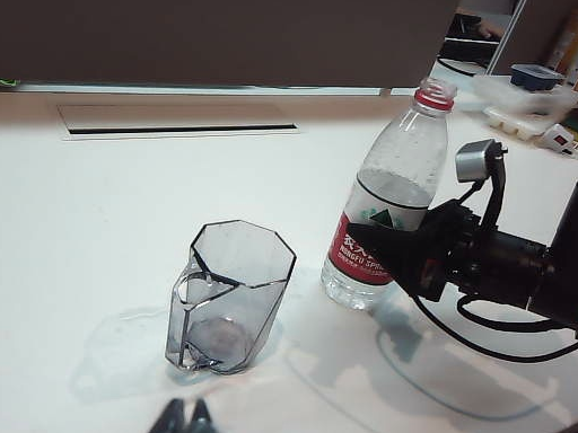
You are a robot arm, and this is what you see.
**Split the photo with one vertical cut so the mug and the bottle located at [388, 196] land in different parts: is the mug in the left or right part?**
Left

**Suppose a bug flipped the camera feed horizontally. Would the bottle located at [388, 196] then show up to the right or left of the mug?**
Left

